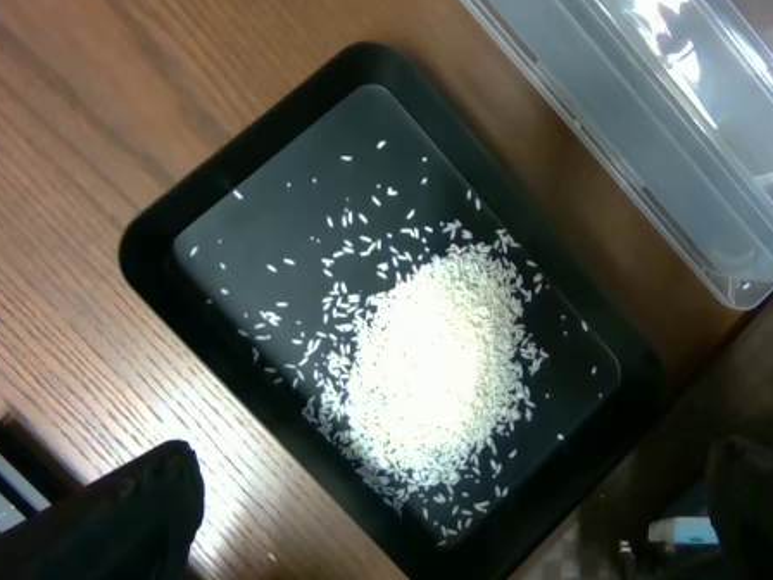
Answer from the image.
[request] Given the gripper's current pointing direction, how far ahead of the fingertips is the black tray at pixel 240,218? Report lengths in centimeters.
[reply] 23.5
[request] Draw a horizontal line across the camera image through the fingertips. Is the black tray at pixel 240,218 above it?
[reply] yes
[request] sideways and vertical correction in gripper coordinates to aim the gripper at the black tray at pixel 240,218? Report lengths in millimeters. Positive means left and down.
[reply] 122, 44
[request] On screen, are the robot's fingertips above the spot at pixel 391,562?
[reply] yes
